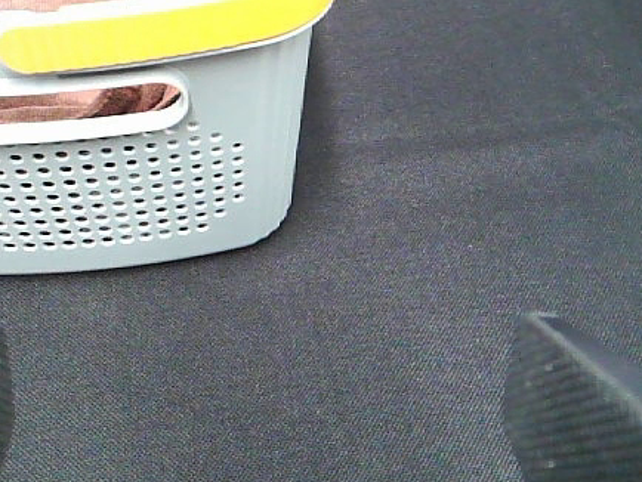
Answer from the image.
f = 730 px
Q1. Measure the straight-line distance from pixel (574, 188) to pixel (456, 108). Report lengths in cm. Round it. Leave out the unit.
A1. 9

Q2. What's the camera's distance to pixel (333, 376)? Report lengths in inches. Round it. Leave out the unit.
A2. 15

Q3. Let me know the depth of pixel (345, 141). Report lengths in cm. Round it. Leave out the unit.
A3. 49

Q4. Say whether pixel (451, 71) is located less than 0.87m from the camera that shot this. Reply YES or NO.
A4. YES

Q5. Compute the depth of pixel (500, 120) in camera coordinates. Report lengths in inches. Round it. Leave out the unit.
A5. 20

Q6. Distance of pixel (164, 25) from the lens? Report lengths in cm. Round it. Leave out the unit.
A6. 26

